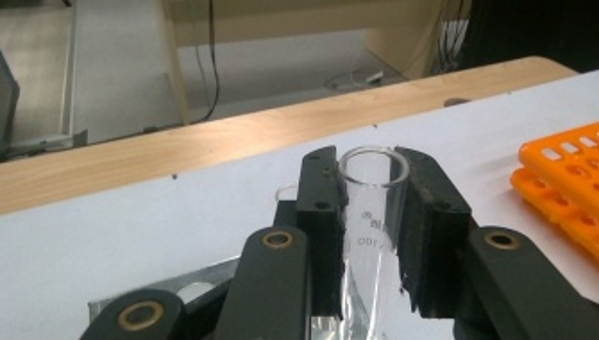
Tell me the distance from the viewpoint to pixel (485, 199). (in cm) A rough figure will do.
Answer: approx. 31cm
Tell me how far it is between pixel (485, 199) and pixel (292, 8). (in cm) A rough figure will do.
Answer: approx. 135cm
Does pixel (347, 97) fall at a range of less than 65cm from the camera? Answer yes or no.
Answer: yes
